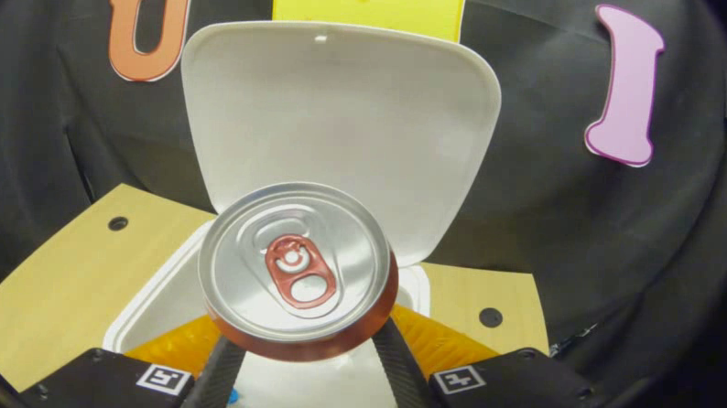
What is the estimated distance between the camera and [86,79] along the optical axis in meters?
0.44

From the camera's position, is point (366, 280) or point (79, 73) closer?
point (366, 280)

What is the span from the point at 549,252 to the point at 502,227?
0.465 feet

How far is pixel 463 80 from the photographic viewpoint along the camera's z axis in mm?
123

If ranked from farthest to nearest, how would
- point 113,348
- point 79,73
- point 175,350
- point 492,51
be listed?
point 79,73 → point 492,51 → point 113,348 → point 175,350

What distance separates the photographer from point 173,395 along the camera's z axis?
1.97 inches

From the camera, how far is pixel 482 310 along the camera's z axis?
46.9 cm

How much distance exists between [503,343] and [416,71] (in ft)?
1.59

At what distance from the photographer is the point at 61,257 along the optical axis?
1.225 feet

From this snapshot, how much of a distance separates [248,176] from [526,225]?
0.49m

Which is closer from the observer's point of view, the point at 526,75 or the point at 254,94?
the point at 254,94

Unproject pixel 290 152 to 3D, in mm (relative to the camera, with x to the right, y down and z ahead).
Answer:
(-41, -34, 166)

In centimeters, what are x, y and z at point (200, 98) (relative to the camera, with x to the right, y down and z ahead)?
(-8.9, -6.8, 14.1)

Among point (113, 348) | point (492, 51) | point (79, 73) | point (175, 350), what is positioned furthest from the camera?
point (79, 73)

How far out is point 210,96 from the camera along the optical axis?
0.462 feet

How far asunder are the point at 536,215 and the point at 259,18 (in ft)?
1.94

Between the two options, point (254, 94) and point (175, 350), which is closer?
point (175, 350)

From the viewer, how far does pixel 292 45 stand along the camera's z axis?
0.12 meters

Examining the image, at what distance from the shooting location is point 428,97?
0.13m

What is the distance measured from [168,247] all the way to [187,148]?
0.23 meters

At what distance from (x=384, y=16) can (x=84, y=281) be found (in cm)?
71.8

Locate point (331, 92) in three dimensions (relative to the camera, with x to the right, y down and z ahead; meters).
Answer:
(-0.014, -0.062, 0.139)

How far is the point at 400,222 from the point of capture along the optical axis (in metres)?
0.19
